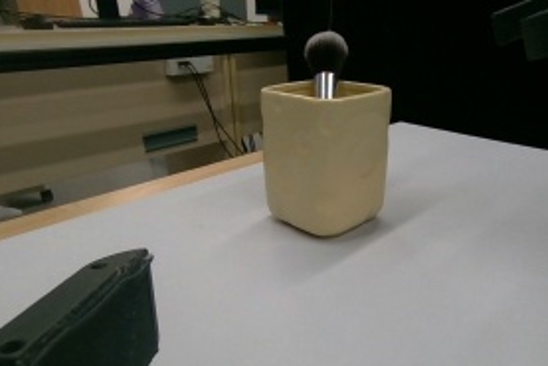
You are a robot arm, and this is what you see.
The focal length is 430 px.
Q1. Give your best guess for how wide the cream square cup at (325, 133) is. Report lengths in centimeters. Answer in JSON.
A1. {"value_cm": 9.8}

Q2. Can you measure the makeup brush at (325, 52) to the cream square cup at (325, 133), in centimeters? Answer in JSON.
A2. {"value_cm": 9.6}

